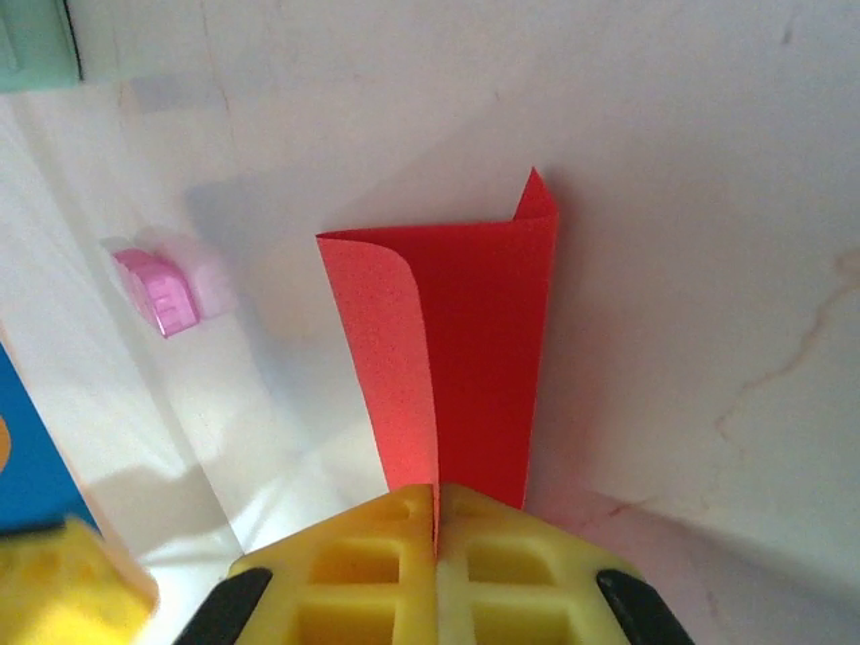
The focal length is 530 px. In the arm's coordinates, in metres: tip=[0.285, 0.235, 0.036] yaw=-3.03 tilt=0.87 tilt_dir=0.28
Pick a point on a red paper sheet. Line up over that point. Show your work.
Red paper sheet: at (440, 303)
Where the gripper would land: (493, 469)
Error right in the picture: about -0.008 m
Error up in the picture: about 0.036 m
Picture right, in the arm's axes = (cos(yaw), sin(yaw)) = (cos(-3.03), sin(-3.03)) = (-0.994, -0.111)
Picture up, in the arm's axes = (-sin(yaw), cos(yaw)) = (0.111, -0.994)
Move = error right * picture right + error up * picture up = -0.008 * (-0.994, -0.111) + 0.036 * (0.111, -0.994) = (0.012, -0.035) m
Goal = tip + move = (0.285, 0.235) + (0.012, -0.035) = (0.297, 0.200) m
Length of the move = sqrt(0.012^2 + (-0.035)^2) = 0.037 m
Already lined up (within 0.02 m)? 0.037 >= 0.02, so no
